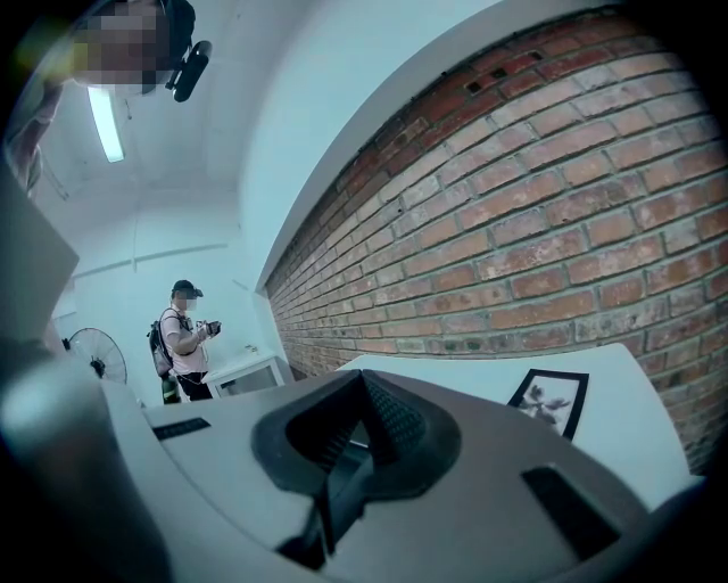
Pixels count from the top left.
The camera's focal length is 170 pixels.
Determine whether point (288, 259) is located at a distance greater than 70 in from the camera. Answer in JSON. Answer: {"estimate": false}
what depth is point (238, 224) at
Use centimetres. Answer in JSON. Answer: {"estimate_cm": 191.4}
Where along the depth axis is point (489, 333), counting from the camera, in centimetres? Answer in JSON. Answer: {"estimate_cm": 34.0}
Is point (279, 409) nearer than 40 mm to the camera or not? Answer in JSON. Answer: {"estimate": false}
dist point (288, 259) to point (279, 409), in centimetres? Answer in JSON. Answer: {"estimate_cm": 122.9}
